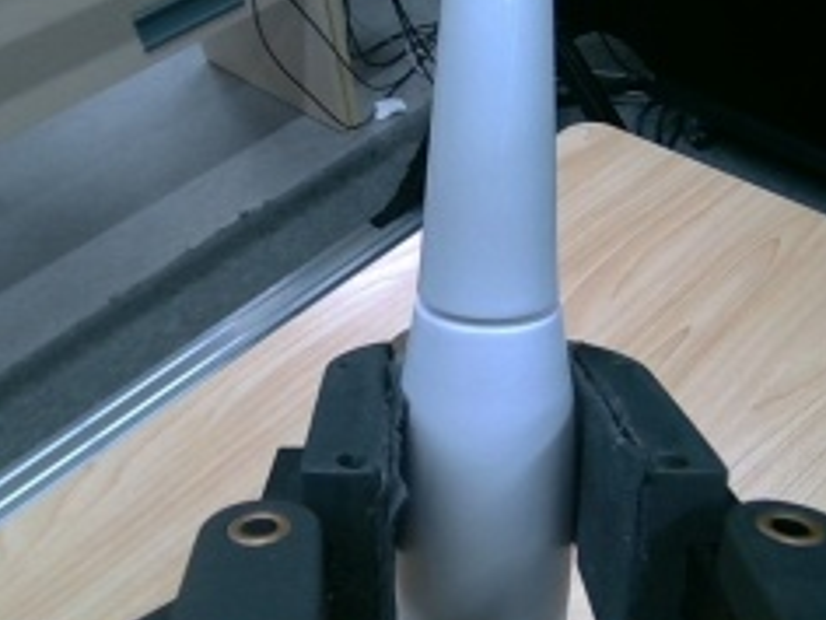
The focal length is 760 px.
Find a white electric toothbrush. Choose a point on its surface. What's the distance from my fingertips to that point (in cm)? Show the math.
Where the fingertips would meet: at (467, 415), depth ≈ 11.4 cm
White electric toothbrush: at (488, 380), depth ≈ 8.8 cm
Ahead = object depth − fingertip depth = 8.8 − 11.4 = -2.6 cm
Right of the fingertips ≈ 0.0 cm
Down from the fingertips ≈ -0.6 cm
Distance = √(ahead² + right² + down²) = √((-2.6)² + 0.0² + (-0.6)²) = 2.7 cm
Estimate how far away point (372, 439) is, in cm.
8.2
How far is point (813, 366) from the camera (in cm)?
40.2
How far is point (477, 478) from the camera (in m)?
0.091
